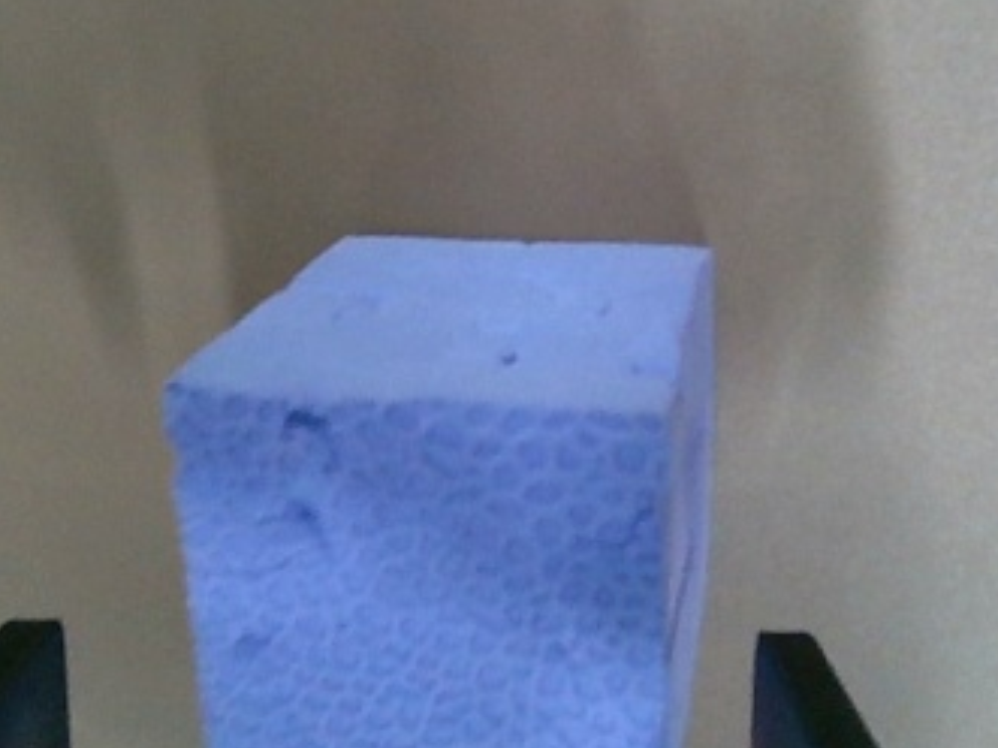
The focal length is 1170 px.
left/right + up/down from the gripper's centerline to the purple block
Roughly is fine.
Right 1cm; up 3cm

